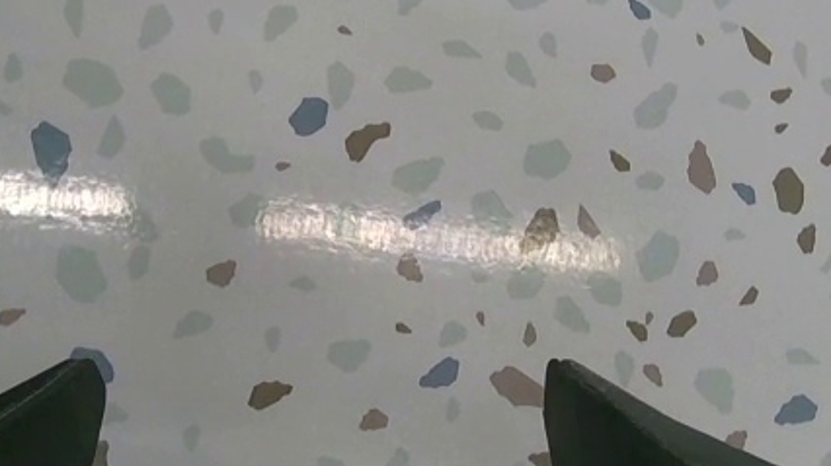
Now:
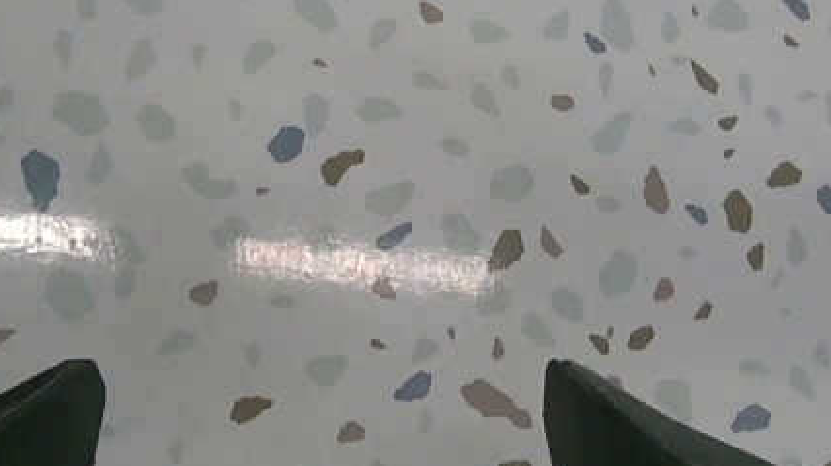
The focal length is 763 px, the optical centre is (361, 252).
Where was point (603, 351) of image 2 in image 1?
[641, 338]
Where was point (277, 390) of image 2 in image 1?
[298, 376]
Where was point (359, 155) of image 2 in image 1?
[386, 128]
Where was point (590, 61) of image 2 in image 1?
[633, 28]
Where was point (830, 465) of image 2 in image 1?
out of view
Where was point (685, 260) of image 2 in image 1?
[731, 242]
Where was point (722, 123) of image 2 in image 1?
[775, 96]
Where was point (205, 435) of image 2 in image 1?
[222, 422]
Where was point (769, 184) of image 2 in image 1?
[824, 161]
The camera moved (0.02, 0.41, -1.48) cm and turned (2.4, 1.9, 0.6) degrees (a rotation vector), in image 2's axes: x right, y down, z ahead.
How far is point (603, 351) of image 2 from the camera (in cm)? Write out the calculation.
In image 1: (641, 338)
Lens distortion: small
With the camera's turn undone = (641, 338) rotated by (-2.4, -1.9, -0.6) degrees = (615, 367)
Parallax in y = 367 - 351 = 16 px
Pixels from centre = 367 - 252 = 115 px
Depth = (focal length * move down - pixels from centre * move ahead) / parallax = (763 * 0.41 - 115 * (-1.48)) / 16 = (312.83 - (-170.2)) / 16 = 483.03 / 16 = 30.2 cm
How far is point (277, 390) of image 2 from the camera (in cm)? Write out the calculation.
In image 1: (298, 376)
Lens distortion: small
With the camera's turn undone = (298, 376) rotated by (-2.4, -1.9, -0.6) degrees = (273, 410)
Parallax in y = 410 - 390 = 20 px
Pixels from centre = 410 - 252 = 158 px
Depth = (focal length * move down - pixels from centre * move ahead) / parallax = (763 * 0.41 - 158 * (-1.48)) / 20 = (312.83 - (-233.84)) / 20 = 546.67 / 20 = 27.3 cm
